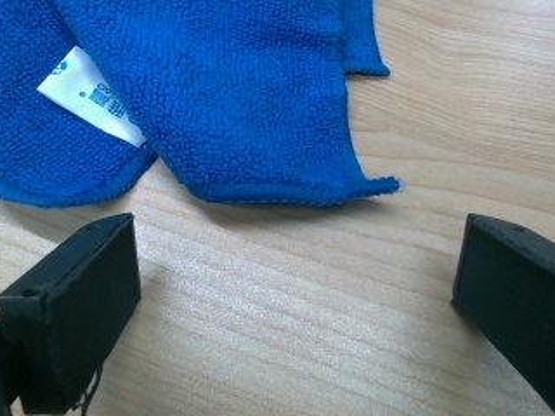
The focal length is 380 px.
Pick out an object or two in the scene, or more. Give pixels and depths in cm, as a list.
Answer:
- white label [92,96]: 11.9 cm
- cloth [182,96]: 10.8 cm

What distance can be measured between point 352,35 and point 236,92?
2.32 inches

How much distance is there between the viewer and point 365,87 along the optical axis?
137mm

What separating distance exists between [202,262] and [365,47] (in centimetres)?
10.1

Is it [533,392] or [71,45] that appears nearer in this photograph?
[533,392]

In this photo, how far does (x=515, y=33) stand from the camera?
15.3 centimetres

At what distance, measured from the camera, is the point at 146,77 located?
10.8cm

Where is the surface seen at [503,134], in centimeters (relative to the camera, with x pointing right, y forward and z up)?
(7.5, 12.8, 2.5)

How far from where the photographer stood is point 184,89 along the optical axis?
10.9 centimetres

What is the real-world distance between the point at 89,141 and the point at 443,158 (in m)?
0.114

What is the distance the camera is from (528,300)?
69mm

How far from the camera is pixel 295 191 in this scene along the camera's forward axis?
108 millimetres

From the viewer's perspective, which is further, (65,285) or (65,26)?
(65,26)

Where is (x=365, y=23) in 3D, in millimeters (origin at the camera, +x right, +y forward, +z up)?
(34, 149, 73)

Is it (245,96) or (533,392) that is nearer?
(533,392)

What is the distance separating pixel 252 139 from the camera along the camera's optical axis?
0.362ft

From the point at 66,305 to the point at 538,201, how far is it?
0.421ft

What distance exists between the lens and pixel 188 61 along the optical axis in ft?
0.370
